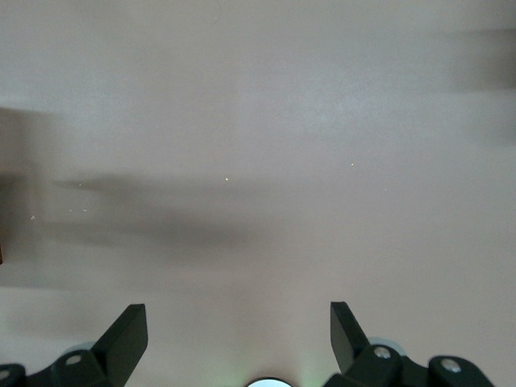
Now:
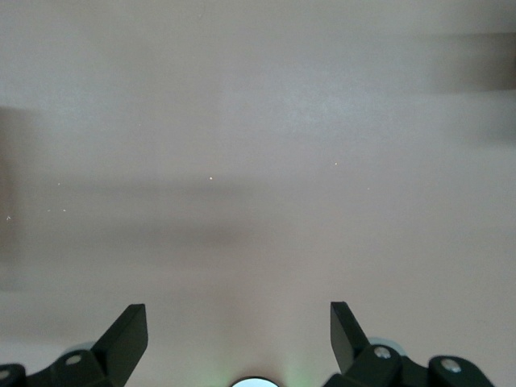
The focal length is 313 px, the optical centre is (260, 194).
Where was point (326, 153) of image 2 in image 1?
[343, 154]
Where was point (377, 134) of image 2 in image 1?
[395, 134]
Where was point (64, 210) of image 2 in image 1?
[84, 210]
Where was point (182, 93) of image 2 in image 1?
[199, 95]
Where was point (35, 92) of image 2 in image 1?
[58, 96]
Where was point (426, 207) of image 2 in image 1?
[446, 208]
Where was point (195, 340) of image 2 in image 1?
[211, 340]
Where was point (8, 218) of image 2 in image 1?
[32, 217]
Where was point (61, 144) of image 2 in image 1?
[82, 146]
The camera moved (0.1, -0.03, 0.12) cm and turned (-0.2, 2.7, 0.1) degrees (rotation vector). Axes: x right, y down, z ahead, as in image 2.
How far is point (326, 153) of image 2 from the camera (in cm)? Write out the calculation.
Match in image 1: (343, 154)
Lens distortion: small
Without the rotation = (343, 154) rotated by (0.2, -2.7, -0.1) degrees = (327, 153)
Disparity in x = 327 - 326 = 1 px, too small to triangulate
Depth by eye ~ 59.8 cm
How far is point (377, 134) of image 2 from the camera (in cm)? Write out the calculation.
Match in image 1: (395, 134)
Lens distortion: small
Without the rotation = (395, 134) rotated by (0.2, -2.7, -0.1) degrees = (378, 134)
Disparity in x = 378 - 377 = 1 px, too small to triangulate
Depth by eye ~ 58.7 cm
